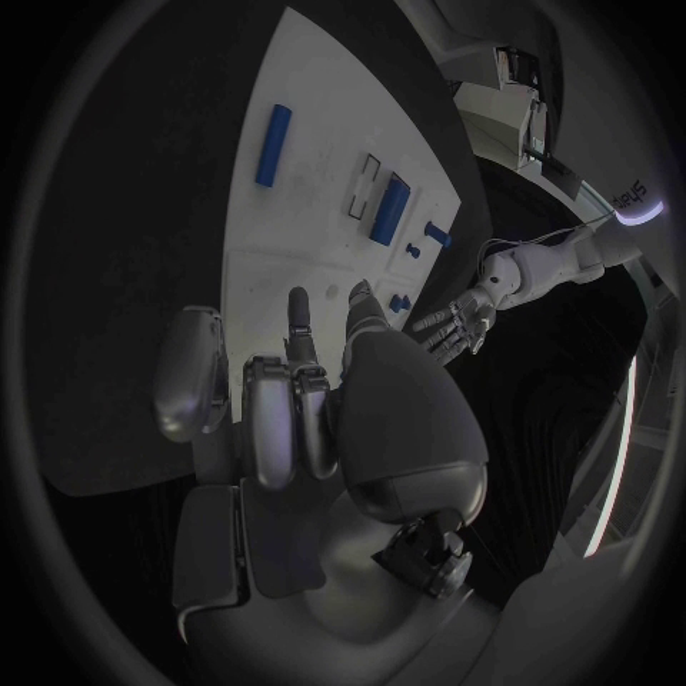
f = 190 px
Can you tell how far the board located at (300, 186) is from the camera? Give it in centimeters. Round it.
The depth of the board located at (300, 186) is 15 centimeters.
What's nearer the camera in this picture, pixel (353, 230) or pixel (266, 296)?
Depth-wise, of pixel (353, 230) and pixel (266, 296), the nearer is pixel (266, 296).
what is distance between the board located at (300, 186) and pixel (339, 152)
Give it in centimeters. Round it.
Measured in 3D, the distance from the board located at (300, 186) to pixel (339, 152) is 5 centimeters.
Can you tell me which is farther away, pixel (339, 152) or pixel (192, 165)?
Of pixel (339, 152) and pixel (192, 165), the camera is farther from pixel (339, 152).
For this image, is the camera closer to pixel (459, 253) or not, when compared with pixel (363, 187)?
no
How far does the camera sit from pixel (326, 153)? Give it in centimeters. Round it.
The z-distance from the camera to pixel (326, 153) is 15 centimeters.
